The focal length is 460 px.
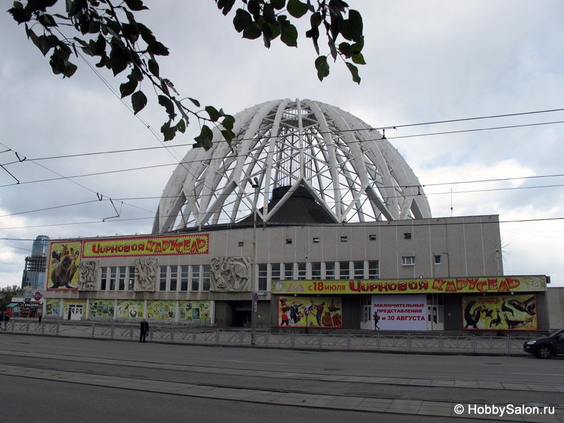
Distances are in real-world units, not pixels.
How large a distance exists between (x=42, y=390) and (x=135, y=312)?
42.0 m

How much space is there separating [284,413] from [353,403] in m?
1.78

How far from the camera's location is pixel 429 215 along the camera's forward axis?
2205 inches

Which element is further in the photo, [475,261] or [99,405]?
[475,261]

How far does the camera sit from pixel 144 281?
50.8 m

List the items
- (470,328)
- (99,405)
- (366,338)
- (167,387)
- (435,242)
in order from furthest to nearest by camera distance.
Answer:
(435,242) > (470,328) > (366,338) > (167,387) > (99,405)

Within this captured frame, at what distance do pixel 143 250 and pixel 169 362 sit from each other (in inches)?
1410

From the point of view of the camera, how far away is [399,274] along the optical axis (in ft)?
137

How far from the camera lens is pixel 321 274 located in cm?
4425

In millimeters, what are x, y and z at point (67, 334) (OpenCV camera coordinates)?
(-16428, 9429, 35469)

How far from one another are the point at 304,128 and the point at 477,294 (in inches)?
1121

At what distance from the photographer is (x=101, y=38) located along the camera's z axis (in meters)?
4.40

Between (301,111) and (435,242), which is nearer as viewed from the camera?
(435,242)

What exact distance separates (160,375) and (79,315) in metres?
45.5

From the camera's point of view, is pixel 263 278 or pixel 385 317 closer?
pixel 385 317

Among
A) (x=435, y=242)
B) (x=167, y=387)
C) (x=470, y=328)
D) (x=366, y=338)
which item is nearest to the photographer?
(x=167, y=387)

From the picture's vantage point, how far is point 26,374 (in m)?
13.7

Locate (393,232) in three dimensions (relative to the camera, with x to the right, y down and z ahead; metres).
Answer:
(10.29, 1.90, 42.50)

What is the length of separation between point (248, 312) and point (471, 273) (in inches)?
868

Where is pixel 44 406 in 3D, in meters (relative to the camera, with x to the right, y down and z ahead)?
(-4.78, 3.93, 9.32)

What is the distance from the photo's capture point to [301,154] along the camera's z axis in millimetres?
50969

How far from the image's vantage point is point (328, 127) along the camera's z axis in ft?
179

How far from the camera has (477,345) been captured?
2497cm
